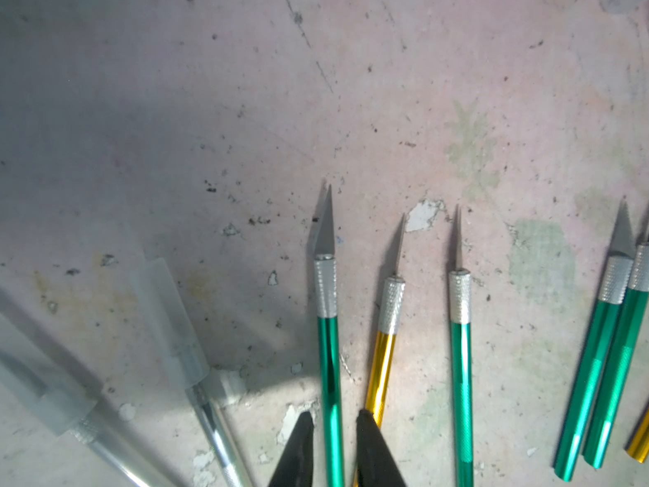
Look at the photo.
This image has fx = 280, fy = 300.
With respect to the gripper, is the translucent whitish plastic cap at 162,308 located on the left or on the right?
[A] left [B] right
A
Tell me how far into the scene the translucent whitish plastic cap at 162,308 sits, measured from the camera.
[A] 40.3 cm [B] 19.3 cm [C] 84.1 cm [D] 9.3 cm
D
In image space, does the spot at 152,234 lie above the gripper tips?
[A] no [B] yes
B
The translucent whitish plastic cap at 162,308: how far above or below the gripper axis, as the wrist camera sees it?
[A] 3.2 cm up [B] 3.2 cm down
A
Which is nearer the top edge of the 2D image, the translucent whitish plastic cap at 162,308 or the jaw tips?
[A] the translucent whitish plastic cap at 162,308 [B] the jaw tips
A
